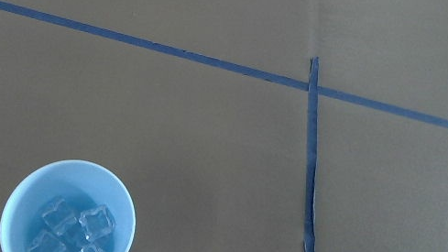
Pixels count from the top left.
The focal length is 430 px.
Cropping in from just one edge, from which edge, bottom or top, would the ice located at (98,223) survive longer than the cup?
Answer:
top
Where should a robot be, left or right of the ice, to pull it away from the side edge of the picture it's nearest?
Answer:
right
